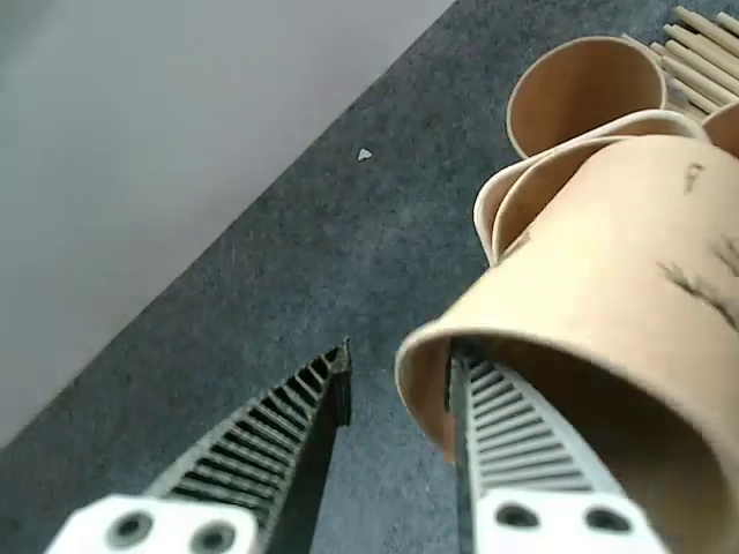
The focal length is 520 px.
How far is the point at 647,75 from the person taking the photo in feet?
0.848

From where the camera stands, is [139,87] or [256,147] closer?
[139,87]

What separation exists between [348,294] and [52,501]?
1.083 ft

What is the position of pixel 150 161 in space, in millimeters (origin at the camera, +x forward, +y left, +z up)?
(387, 162, 85)

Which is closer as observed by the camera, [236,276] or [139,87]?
[139,87]

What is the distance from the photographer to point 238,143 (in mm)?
414

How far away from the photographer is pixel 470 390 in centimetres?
10.6

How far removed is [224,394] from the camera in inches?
16.12

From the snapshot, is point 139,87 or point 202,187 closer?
point 139,87

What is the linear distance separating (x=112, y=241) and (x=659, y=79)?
1.274 feet

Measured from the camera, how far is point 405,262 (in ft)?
1.222

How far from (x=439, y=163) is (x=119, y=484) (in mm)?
364

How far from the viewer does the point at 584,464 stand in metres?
0.085

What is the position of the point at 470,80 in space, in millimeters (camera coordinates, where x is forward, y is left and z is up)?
(395, -76, 148)

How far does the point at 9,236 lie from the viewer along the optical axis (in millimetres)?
371

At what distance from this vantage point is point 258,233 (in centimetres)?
44.5

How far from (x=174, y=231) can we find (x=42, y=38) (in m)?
0.176

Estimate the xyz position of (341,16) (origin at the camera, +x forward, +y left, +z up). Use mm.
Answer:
(386, 21, 192)

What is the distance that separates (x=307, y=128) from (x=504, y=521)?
1.318ft

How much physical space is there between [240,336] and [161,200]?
0.410ft

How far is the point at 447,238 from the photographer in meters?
0.365
